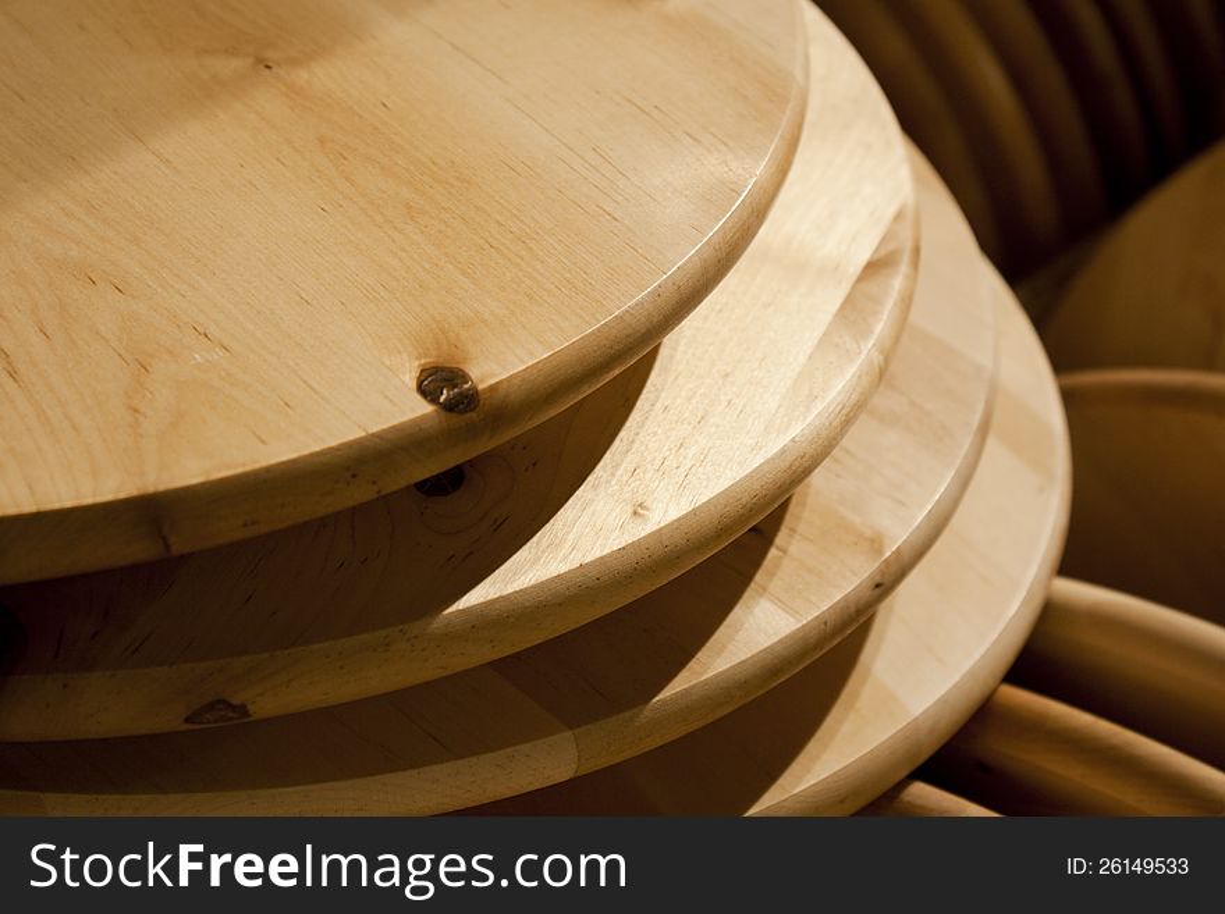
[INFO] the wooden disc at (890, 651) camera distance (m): 0.511
